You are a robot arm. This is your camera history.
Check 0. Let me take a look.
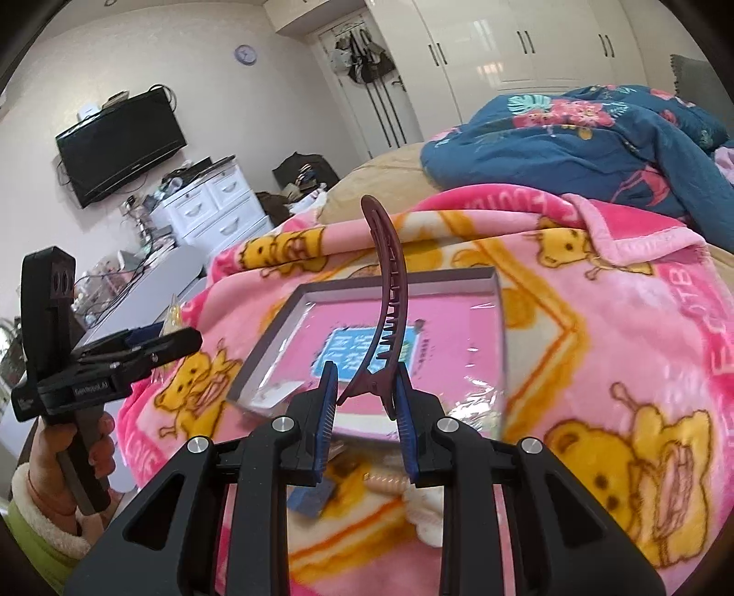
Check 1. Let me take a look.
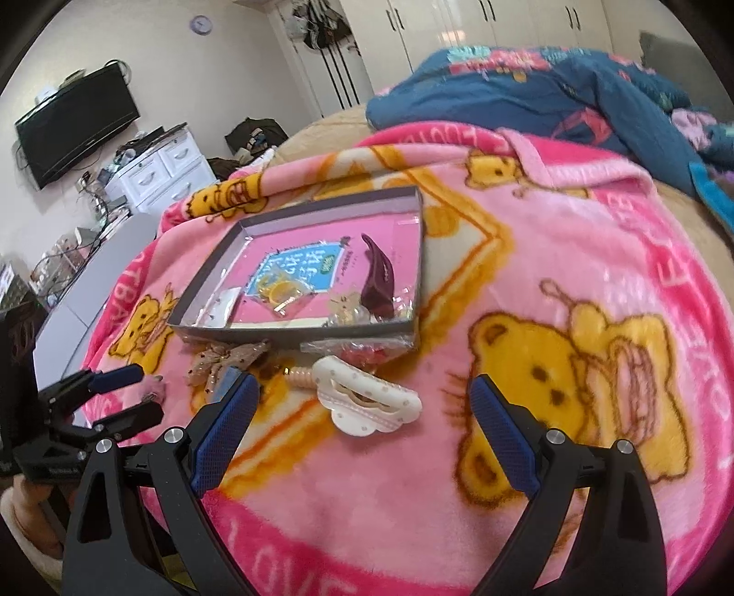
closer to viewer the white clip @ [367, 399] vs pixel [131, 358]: white clip @ [367, 399]
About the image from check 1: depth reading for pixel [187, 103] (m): 1.384
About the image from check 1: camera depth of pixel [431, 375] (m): 0.211
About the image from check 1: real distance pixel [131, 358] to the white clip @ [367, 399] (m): 0.413
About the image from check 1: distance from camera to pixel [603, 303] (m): 0.188
